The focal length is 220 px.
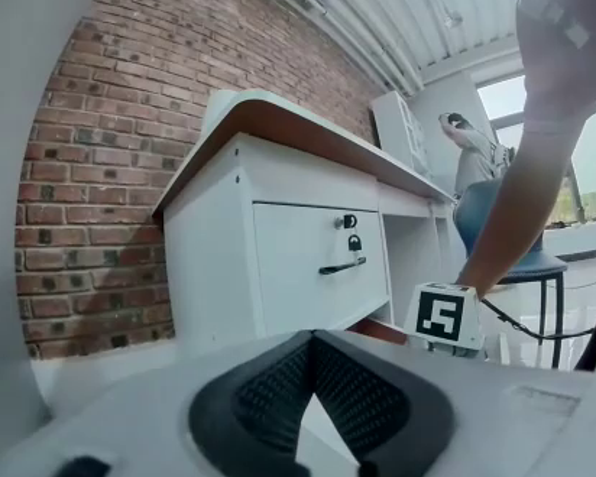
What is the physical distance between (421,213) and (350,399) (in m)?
0.778

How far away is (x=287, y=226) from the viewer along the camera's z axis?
0.263m

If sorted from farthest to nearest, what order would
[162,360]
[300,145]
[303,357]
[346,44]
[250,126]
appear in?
[346,44] > [162,360] > [300,145] > [250,126] > [303,357]

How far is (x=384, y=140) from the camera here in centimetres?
171.9

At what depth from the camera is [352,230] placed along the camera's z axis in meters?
0.360

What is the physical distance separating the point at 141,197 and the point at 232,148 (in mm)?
528

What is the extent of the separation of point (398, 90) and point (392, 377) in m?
3.247

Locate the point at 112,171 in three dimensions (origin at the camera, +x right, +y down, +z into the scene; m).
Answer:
(-0.551, -0.193, 0.519)

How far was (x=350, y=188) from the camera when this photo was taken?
1.221 feet

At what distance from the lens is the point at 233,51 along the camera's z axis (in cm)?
84.4

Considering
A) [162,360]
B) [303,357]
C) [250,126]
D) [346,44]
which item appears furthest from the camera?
[346,44]

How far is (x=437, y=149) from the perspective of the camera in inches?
89.52

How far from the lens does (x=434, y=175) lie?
2.309m

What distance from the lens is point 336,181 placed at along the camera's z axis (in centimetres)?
34.3

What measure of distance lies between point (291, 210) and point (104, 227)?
58.3cm

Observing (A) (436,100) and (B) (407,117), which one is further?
(A) (436,100)

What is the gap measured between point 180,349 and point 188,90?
90.8 centimetres

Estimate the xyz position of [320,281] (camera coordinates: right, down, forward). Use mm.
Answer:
(30, 58, 294)

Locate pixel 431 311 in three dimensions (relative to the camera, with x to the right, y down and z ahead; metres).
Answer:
(0.152, 0.085, 0.220)

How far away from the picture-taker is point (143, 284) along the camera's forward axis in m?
0.565

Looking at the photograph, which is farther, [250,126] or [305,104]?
[305,104]

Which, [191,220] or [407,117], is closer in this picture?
[191,220]

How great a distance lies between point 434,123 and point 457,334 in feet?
9.936
